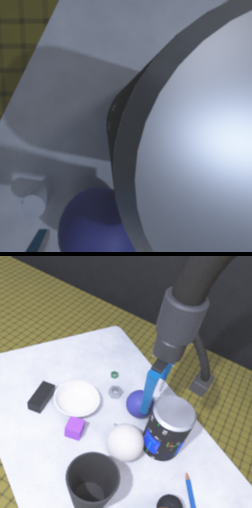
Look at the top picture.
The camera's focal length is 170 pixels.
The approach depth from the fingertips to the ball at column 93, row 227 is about 1.2 centimeters.
